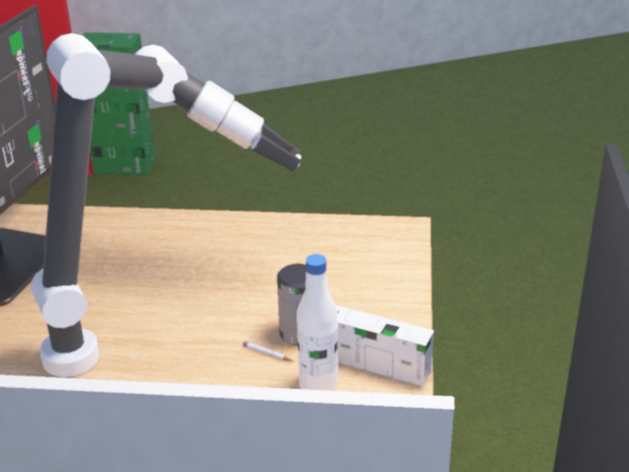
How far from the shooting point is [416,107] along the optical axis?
14.374ft

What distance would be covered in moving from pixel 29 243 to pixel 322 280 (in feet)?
2.340

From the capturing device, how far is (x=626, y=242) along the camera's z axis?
5.269 feet

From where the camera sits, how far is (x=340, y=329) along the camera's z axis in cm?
150.3

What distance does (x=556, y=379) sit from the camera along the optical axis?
2.822m

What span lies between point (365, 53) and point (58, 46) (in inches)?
135.57

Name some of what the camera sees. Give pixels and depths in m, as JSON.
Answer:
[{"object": "pen", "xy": [266, 351], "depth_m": 1.556}]

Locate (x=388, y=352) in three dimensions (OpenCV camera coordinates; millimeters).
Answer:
(113, 178, 1484)

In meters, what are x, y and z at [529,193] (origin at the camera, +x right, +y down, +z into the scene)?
(0.823, -0.164, 3.722)

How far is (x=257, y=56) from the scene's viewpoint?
4471 millimetres

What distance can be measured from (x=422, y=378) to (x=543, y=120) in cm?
297.9

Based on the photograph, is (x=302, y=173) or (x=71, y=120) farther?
(x=302, y=173)

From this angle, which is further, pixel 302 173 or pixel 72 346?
pixel 302 173

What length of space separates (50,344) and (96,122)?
2368 millimetres

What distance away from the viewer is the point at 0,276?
1743 millimetres

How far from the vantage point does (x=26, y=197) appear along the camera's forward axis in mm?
3766

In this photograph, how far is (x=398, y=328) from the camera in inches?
58.24

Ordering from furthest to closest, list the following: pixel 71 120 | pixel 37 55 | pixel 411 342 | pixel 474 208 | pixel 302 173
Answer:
1. pixel 302 173
2. pixel 474 208
3. pixel 37 55
4. pixel 411 342
5. pixel 71 120
